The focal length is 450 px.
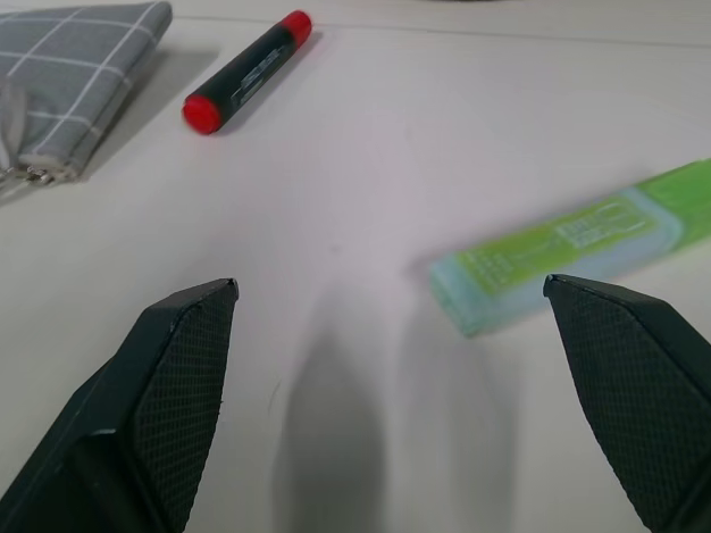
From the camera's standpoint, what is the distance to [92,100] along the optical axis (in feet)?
0.67

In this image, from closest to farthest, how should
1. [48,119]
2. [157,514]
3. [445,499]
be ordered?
[157,514]
[445,499]
[48,119]

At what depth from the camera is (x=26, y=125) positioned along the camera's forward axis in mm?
194

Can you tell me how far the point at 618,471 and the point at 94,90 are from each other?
9.52 inches

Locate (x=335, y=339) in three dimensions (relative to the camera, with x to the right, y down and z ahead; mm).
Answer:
(-6, 21, 131)

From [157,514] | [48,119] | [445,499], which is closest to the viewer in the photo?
[157,514]

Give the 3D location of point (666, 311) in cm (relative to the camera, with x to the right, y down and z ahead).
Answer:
(5.1, 0.7, 7.4)

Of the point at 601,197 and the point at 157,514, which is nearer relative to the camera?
the point at 157,514

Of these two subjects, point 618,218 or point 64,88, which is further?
point 64,88

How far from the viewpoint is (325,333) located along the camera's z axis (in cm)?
13.2

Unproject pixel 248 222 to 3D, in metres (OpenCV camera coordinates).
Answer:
(-0.039, -0.016, 0.164)

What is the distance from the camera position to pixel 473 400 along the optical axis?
0.389 feet

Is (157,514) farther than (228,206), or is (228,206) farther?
(228,206)

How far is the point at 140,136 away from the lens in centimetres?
20.5

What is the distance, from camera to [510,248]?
14.0 cm

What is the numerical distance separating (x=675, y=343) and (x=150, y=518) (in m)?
0.08

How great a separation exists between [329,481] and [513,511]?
0.04 meters

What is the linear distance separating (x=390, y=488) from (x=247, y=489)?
0.03 meters

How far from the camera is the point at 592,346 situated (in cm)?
8.5

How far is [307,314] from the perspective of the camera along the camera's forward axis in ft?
0.45

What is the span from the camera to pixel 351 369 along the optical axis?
12.5 centimetres

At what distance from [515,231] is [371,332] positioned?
65 millimetres

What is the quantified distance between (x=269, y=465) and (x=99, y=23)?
0.781ft
